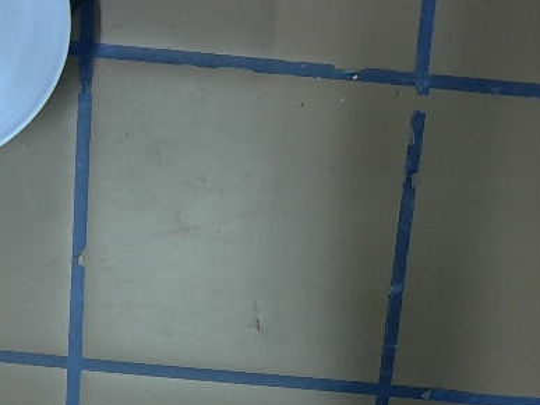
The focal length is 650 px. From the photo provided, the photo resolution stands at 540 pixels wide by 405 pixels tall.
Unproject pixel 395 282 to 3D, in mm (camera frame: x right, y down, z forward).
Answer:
(96, 61, 490)

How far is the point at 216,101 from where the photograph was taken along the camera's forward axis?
1.537ft

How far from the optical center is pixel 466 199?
18.78 inches

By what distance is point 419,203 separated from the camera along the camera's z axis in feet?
1.570

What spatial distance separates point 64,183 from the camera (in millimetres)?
483

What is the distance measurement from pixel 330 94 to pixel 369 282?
145 millimetres

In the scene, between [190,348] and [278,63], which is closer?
[278,63]

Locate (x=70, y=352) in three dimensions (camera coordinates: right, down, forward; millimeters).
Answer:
(-155, 117, 508)

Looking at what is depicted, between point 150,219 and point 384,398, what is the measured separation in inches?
9.06

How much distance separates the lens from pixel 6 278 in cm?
49.8

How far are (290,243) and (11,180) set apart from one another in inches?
8.38

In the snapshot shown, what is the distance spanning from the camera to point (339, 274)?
49.0cm

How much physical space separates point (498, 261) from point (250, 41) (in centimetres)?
24.7

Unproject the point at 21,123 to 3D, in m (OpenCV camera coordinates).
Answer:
(-0.158, -0.050, 0.414)

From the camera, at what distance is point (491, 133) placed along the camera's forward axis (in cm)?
46.7

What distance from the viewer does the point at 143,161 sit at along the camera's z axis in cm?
47.8

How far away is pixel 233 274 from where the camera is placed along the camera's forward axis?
1.616ft

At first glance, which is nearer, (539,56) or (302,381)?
(539,56)

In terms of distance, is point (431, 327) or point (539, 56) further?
point (431, 327)

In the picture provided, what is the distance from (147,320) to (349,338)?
0.157 metres

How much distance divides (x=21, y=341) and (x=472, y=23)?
414mm
